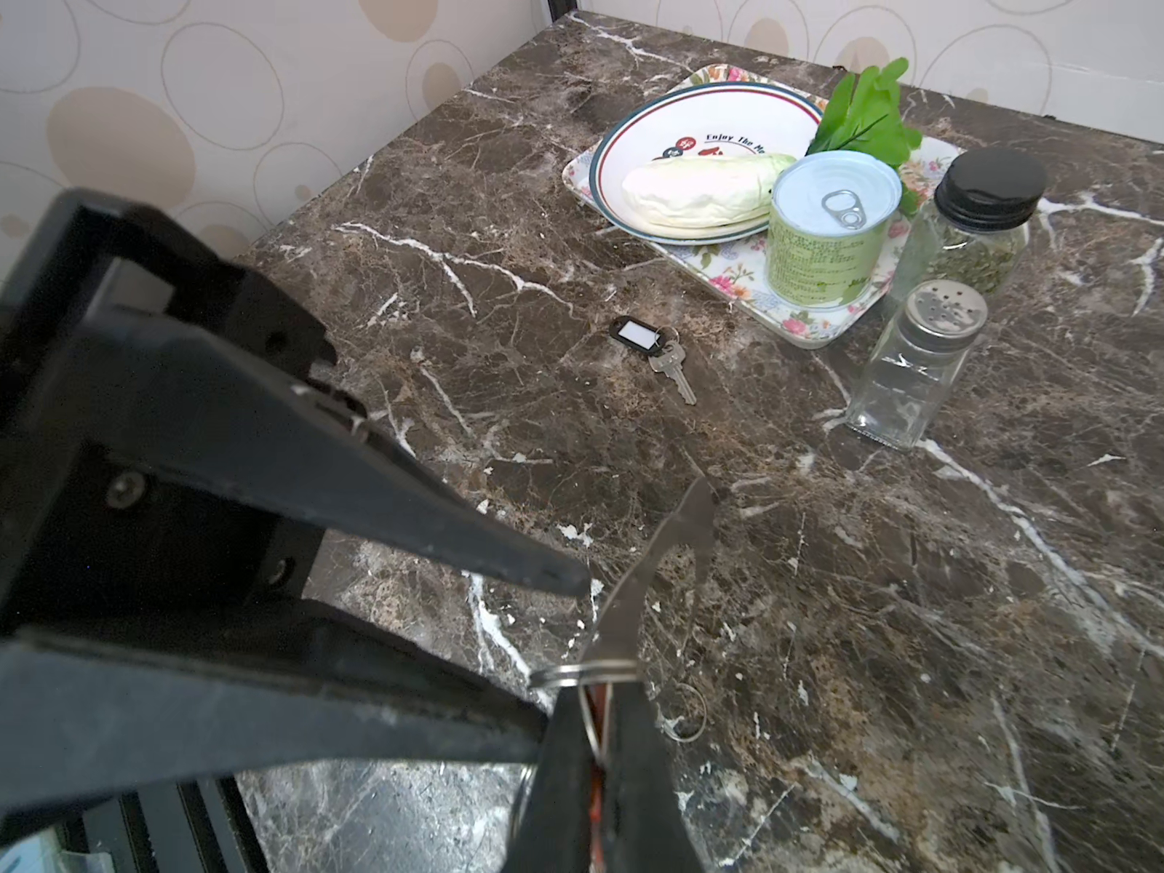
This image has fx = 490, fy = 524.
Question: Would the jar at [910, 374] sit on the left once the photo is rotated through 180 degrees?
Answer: Yes.

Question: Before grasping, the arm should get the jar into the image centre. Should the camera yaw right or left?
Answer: Right.

